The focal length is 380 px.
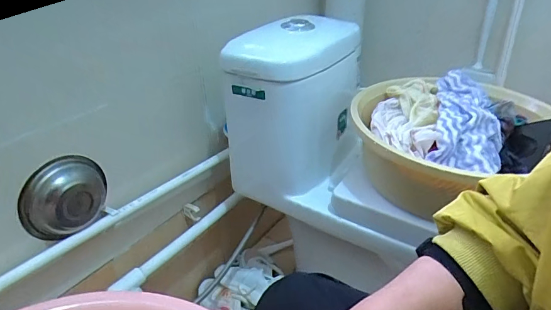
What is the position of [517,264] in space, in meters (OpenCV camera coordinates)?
(0.192, 0.087, 0.304)

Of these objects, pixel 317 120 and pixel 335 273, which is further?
pixel 335 273

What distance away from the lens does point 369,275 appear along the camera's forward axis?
91.1 cm

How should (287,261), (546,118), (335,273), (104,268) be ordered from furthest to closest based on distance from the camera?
(287,261)
(335,273)
(104,268)
(546,118)

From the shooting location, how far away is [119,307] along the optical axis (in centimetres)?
44.0

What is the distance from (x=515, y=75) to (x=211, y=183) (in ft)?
2.710

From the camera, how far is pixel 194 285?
1062mm

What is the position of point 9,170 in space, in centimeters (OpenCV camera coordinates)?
(-67.3, 3.9, 97.3)

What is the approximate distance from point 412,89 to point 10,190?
39.61 inches

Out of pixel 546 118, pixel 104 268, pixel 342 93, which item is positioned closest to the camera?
pixel 546 118

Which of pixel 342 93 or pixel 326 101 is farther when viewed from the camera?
pixel 342 93

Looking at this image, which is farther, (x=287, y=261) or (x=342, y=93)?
(x=287, y=261)

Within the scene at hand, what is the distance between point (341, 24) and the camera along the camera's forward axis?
0.900m

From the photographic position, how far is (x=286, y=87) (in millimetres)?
658

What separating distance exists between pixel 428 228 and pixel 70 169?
0.586 m

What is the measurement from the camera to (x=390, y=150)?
560 millimetres

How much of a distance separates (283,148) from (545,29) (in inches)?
28.44

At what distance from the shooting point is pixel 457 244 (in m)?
0.338

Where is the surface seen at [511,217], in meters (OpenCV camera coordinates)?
(0.190, 0.050, 0.309)

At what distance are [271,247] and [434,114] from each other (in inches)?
24.32

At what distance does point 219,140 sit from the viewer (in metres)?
0.901

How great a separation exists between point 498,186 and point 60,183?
61.1 cm

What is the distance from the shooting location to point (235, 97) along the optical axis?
0.706m
